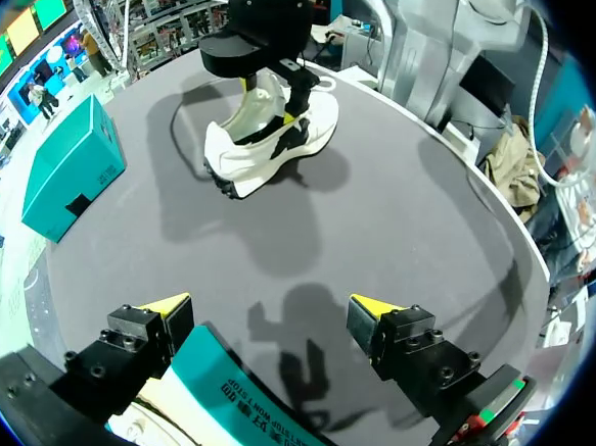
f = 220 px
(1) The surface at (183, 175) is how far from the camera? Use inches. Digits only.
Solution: 14.4
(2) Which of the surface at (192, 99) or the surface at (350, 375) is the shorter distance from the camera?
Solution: surface at (350, 375)
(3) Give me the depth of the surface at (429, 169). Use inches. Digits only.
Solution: 15.2
